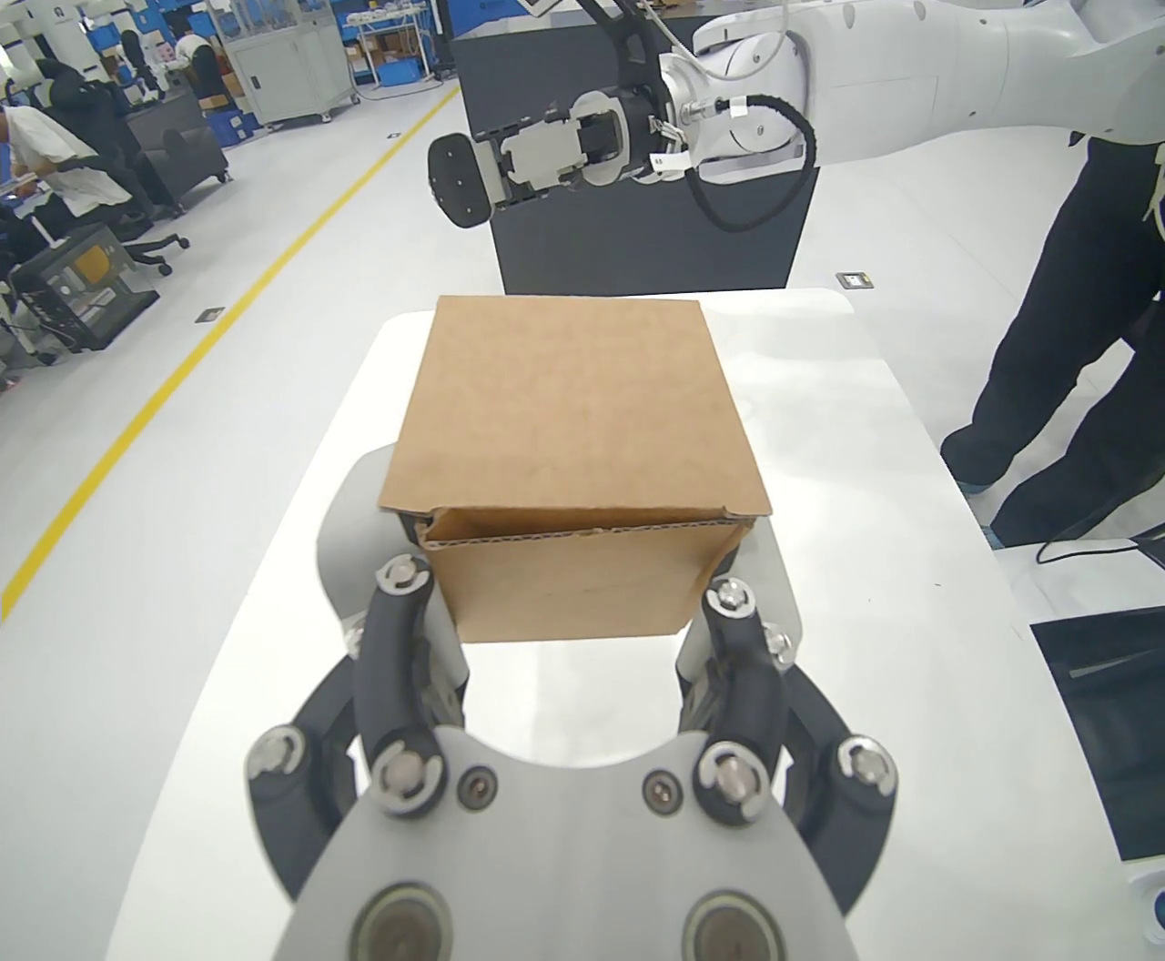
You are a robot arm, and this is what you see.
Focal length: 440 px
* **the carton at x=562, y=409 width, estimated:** 8.3 cm
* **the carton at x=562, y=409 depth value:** 10.7 cm
